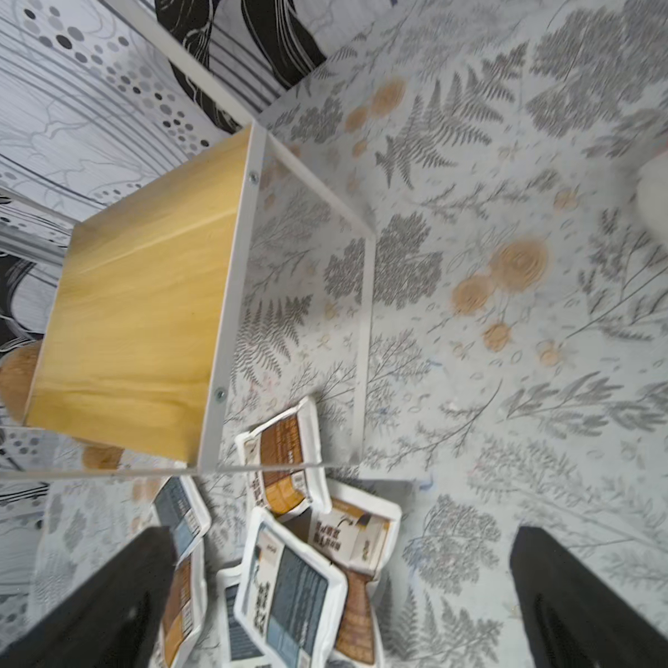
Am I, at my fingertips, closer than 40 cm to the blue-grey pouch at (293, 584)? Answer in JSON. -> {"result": true}
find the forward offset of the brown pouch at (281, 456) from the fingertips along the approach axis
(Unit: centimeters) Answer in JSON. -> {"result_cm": 19.6}
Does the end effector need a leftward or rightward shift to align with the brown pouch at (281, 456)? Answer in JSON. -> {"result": "left"}
